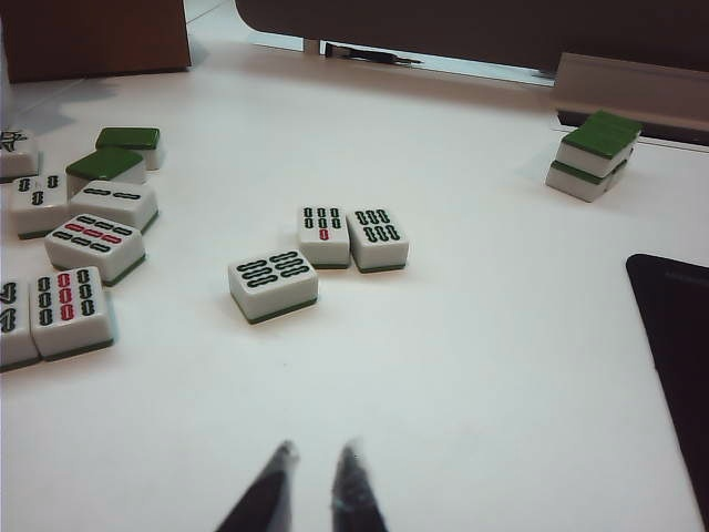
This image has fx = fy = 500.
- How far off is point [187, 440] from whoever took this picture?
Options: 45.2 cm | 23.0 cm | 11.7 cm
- 23.0 cm
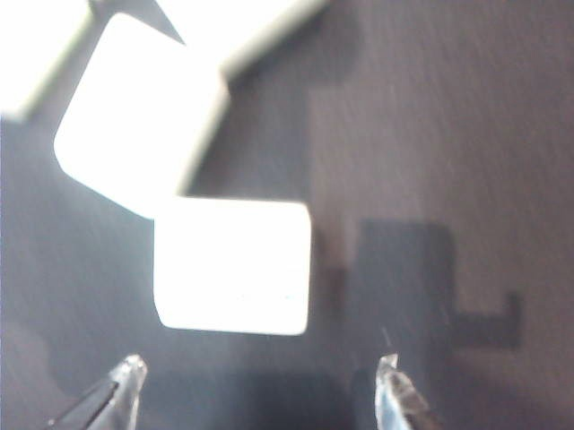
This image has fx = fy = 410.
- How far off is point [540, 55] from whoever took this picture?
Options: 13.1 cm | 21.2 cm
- 13.1 cm
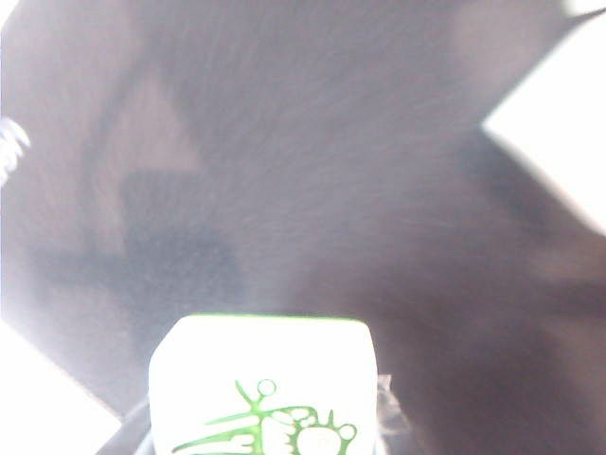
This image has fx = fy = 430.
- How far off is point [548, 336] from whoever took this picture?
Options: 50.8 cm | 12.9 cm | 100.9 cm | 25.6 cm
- 12.9 cm
